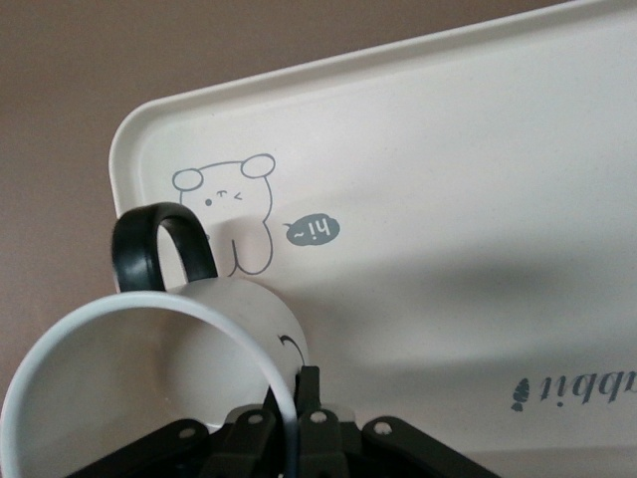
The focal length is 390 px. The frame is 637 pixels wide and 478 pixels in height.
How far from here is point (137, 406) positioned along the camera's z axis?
0.177 m

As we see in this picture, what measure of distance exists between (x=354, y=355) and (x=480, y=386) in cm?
6.4

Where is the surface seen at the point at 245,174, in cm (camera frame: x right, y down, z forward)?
(-4.0, -3.6, 20.5)

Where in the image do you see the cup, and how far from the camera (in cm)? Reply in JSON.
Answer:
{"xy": [150, 359], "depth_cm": 18.6}

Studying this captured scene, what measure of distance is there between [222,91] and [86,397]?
0.511 ft

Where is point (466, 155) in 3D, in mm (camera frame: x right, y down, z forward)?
(70, -42, 185)

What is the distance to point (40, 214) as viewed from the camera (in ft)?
0.759

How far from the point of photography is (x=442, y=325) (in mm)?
193

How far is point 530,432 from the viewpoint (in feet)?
0.619

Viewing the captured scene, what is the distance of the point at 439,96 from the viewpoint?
185mm

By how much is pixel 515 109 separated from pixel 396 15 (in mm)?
73

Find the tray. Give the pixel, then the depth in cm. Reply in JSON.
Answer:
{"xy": [448, 199], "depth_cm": 18.8}

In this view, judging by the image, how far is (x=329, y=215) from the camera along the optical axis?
199mm

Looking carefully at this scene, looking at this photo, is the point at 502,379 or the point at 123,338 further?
the point at 502,379

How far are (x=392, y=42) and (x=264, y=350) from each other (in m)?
0.157

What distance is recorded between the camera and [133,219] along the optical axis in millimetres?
138

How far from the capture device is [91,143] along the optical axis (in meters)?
0.222

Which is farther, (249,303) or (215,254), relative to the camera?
(215,254)

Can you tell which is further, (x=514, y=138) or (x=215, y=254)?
(x=215, y=254)
